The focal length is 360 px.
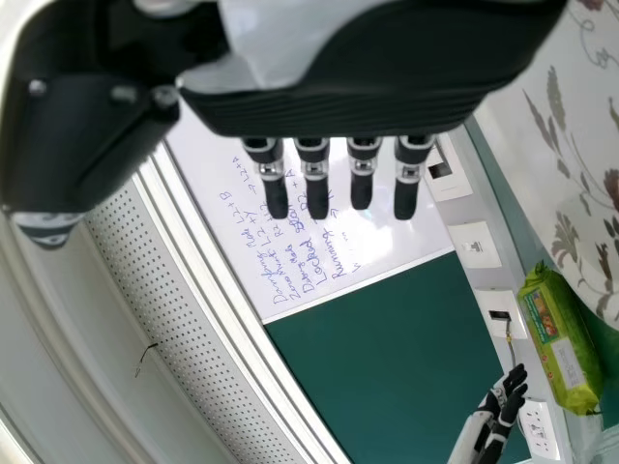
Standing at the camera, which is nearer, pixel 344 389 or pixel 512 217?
pixel 512 217

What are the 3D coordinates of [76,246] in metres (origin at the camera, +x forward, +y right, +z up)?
(1.400, -1.125, -0.064)

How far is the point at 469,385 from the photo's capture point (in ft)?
3.191

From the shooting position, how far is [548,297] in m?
0.345

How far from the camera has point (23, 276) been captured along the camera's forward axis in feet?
3.693

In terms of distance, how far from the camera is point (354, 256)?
102.3cm

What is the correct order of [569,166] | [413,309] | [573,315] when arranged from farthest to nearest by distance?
[413,309]
[573,315]
[569,166]

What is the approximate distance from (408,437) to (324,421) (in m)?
0.307

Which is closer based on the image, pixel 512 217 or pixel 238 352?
pixel 512 217

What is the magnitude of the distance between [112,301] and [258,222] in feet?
2.961

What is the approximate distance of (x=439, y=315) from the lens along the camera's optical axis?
37.69 inches

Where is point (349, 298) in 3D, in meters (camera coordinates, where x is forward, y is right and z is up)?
(1.058, 0.059, -0.193)

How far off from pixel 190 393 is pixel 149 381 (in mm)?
204

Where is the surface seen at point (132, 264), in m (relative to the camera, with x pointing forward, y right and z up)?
(1.431, -0.841, -0.136)

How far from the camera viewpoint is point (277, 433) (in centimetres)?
135.4

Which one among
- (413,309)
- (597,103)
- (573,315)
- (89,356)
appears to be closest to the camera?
(597,103)

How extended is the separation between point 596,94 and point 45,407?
1570 millimetres

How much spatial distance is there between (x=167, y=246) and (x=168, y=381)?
0.705m

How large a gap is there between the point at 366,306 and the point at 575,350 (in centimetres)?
75.8

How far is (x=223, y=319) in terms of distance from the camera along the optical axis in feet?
4.124

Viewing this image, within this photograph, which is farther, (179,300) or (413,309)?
(179,300)

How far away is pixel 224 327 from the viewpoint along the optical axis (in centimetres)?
126.6

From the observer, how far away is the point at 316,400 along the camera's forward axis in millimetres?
1203
